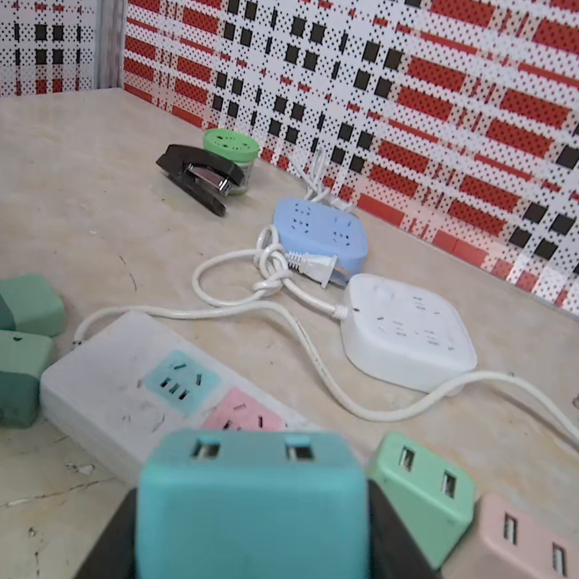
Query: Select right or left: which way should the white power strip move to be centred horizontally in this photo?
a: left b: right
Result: b
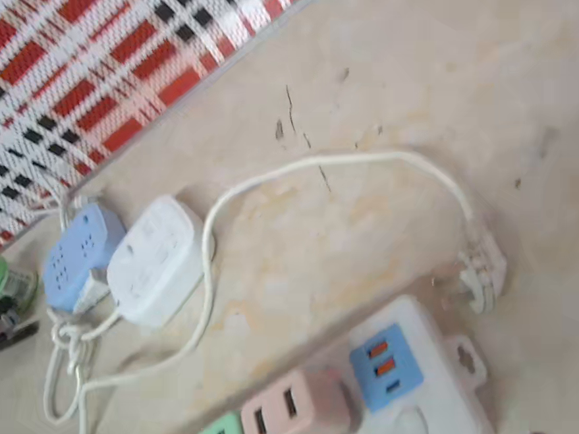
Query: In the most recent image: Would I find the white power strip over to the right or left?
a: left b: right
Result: b
